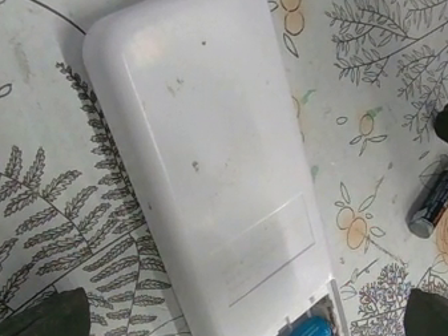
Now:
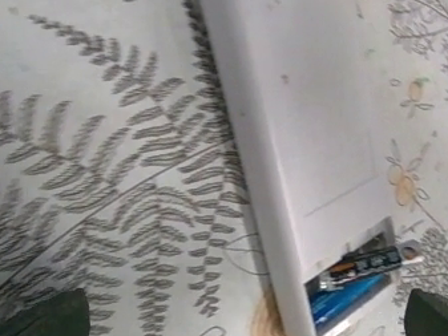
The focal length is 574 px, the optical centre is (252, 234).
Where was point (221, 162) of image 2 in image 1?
[134, 250]
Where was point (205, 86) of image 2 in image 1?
[108, 173]
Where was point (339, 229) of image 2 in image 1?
[273, 308]
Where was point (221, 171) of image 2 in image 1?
[135, 260]
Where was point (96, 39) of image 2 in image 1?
out of view
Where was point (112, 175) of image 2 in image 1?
[2, 293]
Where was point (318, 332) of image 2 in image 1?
out of view
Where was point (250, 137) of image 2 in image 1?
[160, 231]
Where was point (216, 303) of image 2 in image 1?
out of view
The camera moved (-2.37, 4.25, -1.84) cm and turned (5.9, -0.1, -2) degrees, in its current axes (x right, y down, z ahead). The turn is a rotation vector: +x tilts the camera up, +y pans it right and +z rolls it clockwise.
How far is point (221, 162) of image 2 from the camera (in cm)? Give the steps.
Match in image 1: (134, 250)
Lens distortion: small
Without the rotation = (134, 250) rotated by (-5.9, 0.1, 2) degrees = (133, 305)
Shift in y = 305 - 162 = 143 px
Pixels from centre = 305 - 234 = 71 px
Depth = (focal length · move down - pixels from centre · move ahead) / shift = (574 · 4.25 - 71 · (-1.84)) / 143 = (2439.5 - (-130.64)) / 143 = 2570.14 / 143 = 18.0 cm
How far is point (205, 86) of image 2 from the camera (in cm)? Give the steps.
Match in image 1: (108, 173)
Lens distortion: small
Without the rotation = (108, 173) rotated by (-5.9, 0.1, 2) degrees = (111, 227)
Shift in y = 227 - 86 = 141 px
Pixels from centre = 227 - 234 = -7 px
Depth = (focal length · move down - pixels from centre · move ahead) / shift = (574 · 4.25 - (-7) · (-1.84)) / 141 = (2439.5 - 12.88) / 141 = 2426.62 / 141 = 17.2 cm
